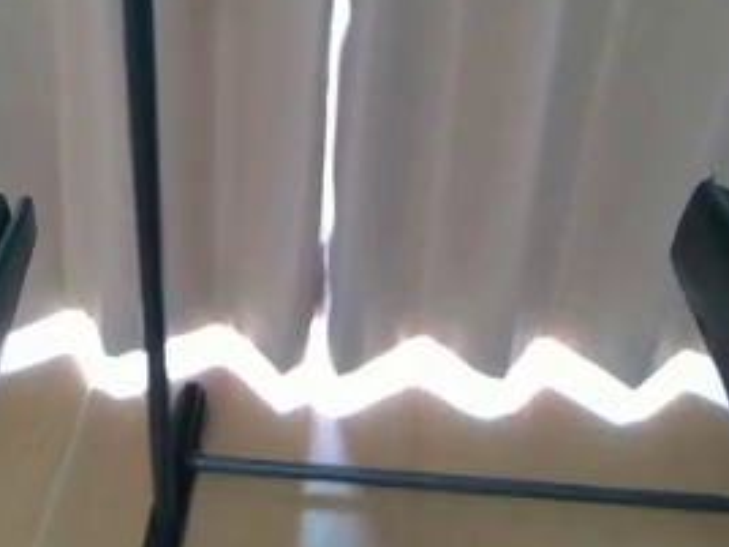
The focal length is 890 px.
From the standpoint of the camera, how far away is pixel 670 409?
110.9 cm

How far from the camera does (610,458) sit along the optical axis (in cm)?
104.5

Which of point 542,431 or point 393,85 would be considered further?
point 542,431

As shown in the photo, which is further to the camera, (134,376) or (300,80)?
(134,376)

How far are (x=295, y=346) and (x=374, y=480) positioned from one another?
19.0cm

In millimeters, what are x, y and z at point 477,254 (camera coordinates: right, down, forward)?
(121, -23, 1004)

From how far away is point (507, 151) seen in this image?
3.034ft

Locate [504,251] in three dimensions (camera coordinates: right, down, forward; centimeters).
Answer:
(14.9, -2.5, 99.4)

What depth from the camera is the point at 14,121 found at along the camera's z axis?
3.016 feet

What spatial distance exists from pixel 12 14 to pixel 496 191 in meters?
0.529

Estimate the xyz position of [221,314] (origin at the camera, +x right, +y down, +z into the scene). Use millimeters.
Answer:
(-183, 50, 1095)

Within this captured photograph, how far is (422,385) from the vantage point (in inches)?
43.38

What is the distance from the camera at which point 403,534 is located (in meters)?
0.939

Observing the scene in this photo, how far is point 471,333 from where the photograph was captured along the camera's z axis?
107.2 cm

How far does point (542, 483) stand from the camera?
0.998m

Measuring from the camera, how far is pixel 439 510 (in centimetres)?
96.8

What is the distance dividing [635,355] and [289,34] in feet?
1.816

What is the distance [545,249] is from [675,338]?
209mm

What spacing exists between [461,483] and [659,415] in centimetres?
27.8

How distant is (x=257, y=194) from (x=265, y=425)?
0.276 m
